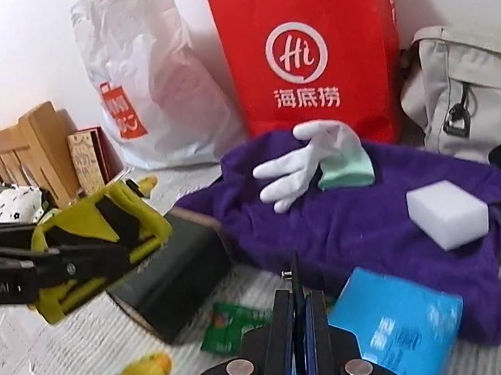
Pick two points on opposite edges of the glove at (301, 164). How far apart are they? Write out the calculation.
Actual span ≈ 13.3 cm
Edge pixels: (259, 179), (361, 145)
Apparent span = √((361 - 259)² + (179 - 145)²) = 108 px
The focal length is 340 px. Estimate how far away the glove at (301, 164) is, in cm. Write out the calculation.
Distance from the camera = focal length × actual span / apparent span = 340 × 13.3 / 108 = 41.9 cm
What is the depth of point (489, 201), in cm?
31.2
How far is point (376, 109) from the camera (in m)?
0.422
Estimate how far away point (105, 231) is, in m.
0.202
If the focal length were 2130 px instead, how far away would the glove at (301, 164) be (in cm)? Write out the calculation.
Distance from the camera = focal length × actual span / apparent span = 2130 × 13.3 / 108 = 262.3 cm
